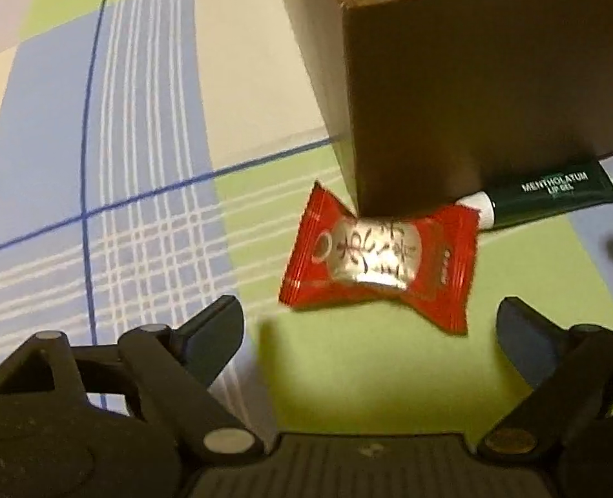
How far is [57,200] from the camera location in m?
0.231

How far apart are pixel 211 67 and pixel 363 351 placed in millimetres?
173

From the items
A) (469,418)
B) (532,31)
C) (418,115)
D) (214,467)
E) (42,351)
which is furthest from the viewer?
(469,418)

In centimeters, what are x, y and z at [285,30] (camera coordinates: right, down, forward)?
(-1.4, -12.5, 25.7)

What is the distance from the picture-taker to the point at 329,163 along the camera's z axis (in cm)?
21.9

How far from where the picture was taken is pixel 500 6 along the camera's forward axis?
99mm

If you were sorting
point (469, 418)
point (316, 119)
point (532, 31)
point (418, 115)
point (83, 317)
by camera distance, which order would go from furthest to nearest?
point (316, 119) > point (83, 317) > point (469, 418) > point (418, 115) > point (532, 31)

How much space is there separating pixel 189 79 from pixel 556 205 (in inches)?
7.85

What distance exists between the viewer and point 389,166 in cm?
15.6

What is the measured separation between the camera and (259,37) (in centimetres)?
25.7

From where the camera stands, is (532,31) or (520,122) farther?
(520,122)

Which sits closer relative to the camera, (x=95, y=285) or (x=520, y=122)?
(x=520, y=122)

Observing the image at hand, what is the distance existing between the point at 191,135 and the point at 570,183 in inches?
7.22

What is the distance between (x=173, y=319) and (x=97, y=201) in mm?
77

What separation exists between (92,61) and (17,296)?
0.153 m

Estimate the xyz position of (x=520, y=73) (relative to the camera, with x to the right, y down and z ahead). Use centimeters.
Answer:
(6.2, -5.1, 12.5)

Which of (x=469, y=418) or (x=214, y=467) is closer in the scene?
(x=214, y=467)

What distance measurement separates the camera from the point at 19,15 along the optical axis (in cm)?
30.8

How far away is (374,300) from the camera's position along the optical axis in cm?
19.0

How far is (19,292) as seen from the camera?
21.3 cm

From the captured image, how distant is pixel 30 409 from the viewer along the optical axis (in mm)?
66

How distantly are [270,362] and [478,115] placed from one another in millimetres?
120

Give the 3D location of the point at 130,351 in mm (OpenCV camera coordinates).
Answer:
(-37, 22, 94)
